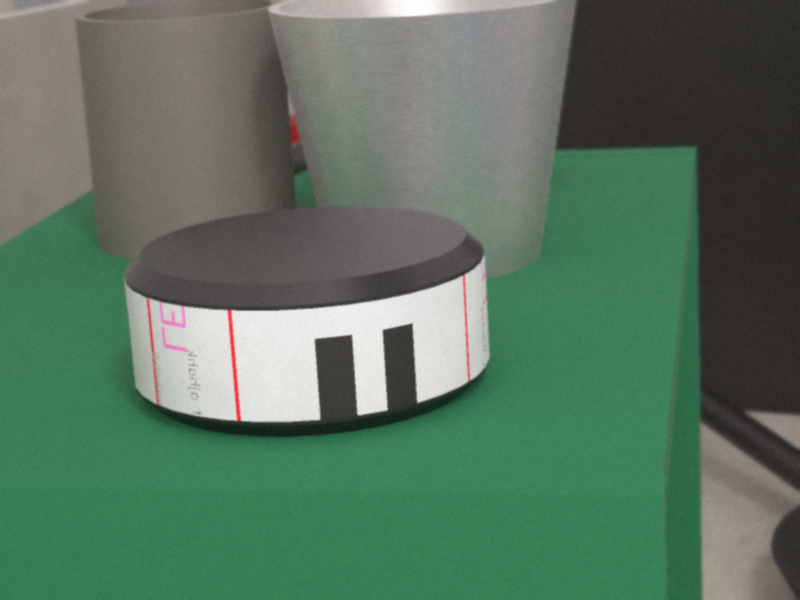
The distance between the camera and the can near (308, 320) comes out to 14.8 inches.
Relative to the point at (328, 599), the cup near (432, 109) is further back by 5.0 inches.
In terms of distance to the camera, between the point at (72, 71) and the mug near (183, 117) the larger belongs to the point at (72, 71).
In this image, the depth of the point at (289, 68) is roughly 20.0 inches.
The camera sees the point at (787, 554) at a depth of 38.1 inches.
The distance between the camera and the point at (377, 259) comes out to 15.5 inches.
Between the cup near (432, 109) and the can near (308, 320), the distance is 5.0 inches.
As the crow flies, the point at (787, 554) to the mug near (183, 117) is 21.5 inches.
